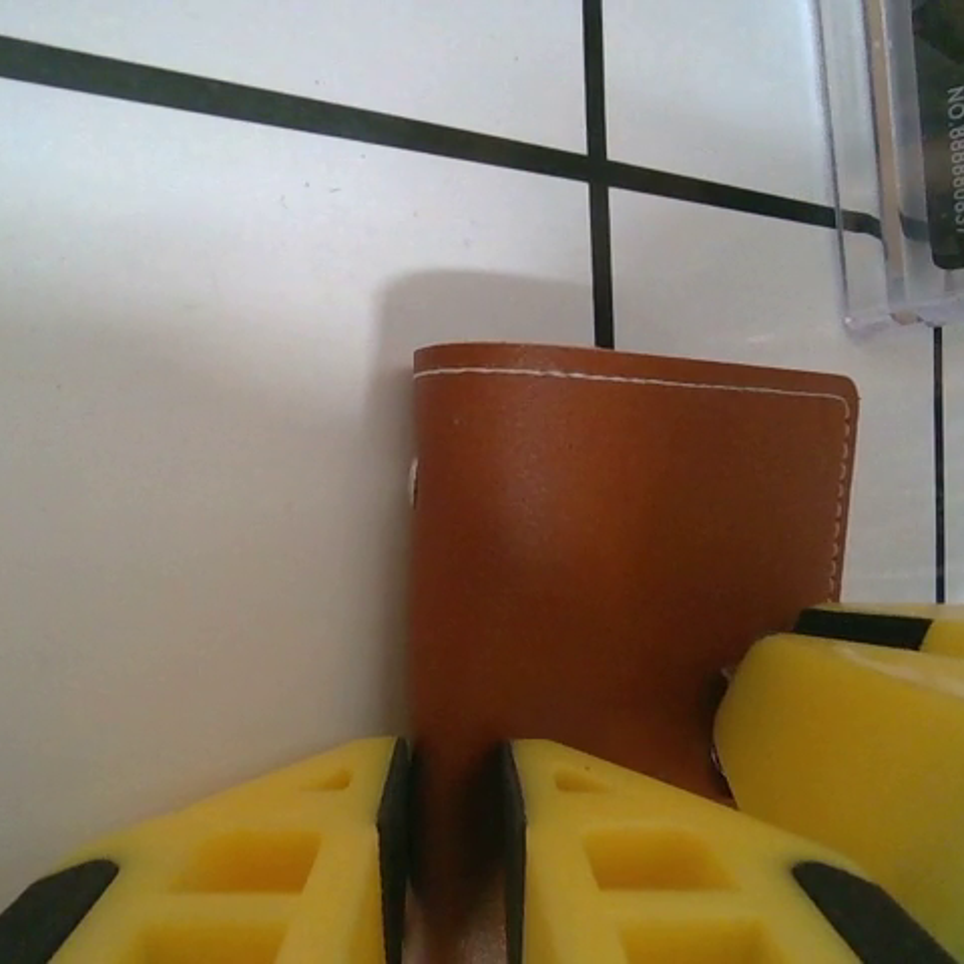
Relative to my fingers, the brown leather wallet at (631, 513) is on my right.
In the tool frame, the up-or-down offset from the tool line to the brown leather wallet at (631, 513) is 2.6 cm up.
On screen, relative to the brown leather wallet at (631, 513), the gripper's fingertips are lower.
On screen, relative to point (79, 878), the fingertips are higher.
